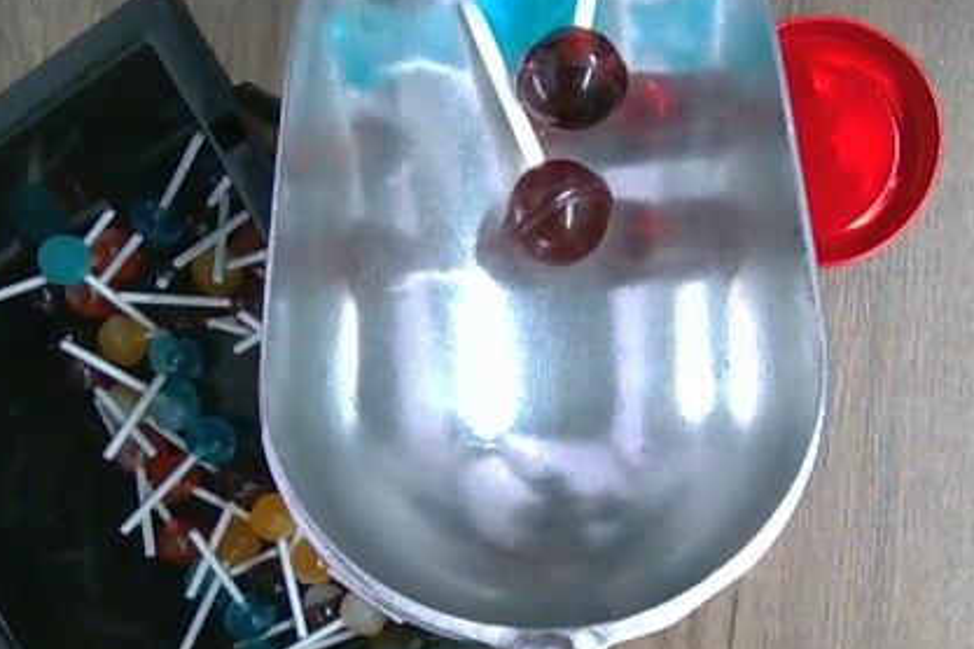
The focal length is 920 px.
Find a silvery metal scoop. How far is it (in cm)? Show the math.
Location: (536, 456)
Endpoints: (265, 408), (821, 408)
Span in pixels = 821 - 265 = 556 px
True span ≈ 5.8 cm
Distance = focal length · true span / span in pixels = 920 · 5.8 / 556 = 9.6 cm
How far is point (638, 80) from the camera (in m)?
0.121
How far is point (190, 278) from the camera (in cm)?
26.3
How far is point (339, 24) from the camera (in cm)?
11.7
